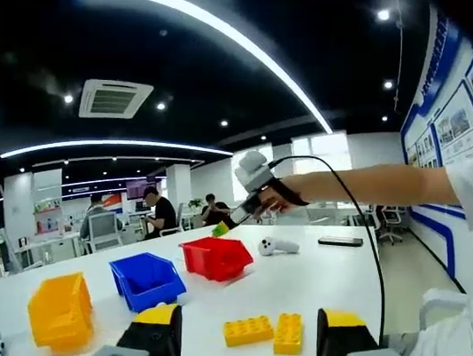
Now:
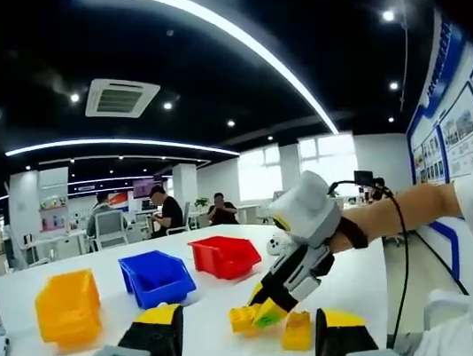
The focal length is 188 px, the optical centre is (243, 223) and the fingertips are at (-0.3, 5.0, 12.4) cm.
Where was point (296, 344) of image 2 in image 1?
[288, 348]
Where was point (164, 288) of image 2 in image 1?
[154, 290]
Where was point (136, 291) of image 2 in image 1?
[126, 294]
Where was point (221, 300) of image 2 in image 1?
[214, 302]
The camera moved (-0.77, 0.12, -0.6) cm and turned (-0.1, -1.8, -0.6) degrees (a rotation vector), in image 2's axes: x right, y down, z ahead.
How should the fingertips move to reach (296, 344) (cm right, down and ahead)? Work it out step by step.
In image 1: (288, 348)
Lens distortion: too large to triangulate
Depth ~ 18.3 cm
Right of the camera ~ 6.3 cm
Down from the camera ~ 14.5 cm
From the fingertips = (right, down, depth) - fingertips = (6.3, 14.5, 18.3) - (-0.3, 5.0, 12.4) = (6.6, 9.5, 5.9) cm
If I closed now, would that point be between the fingertips? no
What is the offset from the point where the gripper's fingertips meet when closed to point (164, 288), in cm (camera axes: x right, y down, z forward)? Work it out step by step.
In image 1: (154, 290)
Lens distortion: too large to triangulate
Depth ~ 29.9 cm
Right of the camera ~ -14.0 cm
Down from the camera ~ 11.6 cm
From the fingertips = (right, down, depth) - fingertips = (-14.0, 11.6, 29.9) - (-0.3, 5.0, 12.4) = (-13.7, 6.6, 17.5) cm
If I closed now, would that point be between the fingertips? no
